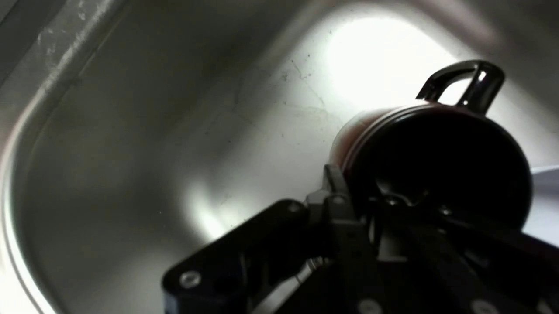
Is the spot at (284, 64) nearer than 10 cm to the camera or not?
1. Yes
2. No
2
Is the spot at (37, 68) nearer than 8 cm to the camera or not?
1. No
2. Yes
1
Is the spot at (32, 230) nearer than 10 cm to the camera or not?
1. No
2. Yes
1
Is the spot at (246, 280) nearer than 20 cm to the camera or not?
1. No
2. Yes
2
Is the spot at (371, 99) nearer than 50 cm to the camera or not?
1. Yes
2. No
1
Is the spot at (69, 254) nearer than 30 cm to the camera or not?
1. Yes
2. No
1
